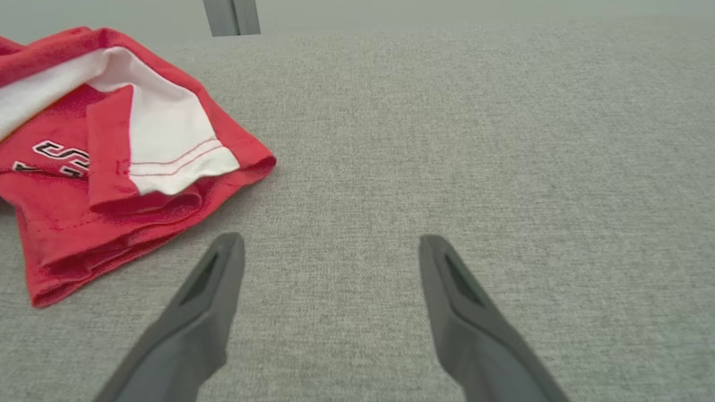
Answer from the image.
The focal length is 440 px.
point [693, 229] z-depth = 7.3 inches
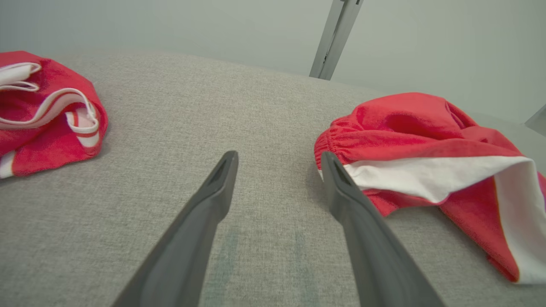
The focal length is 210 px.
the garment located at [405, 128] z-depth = 6.6 inches
